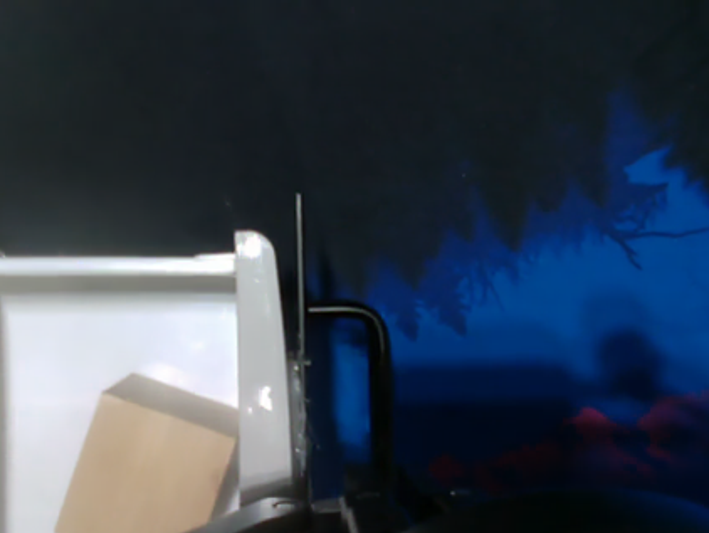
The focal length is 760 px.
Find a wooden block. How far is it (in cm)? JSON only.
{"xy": [152, 486], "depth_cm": 25.2}
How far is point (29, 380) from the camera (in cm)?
30.3
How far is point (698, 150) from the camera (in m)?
0.38
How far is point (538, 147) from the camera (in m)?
0.39
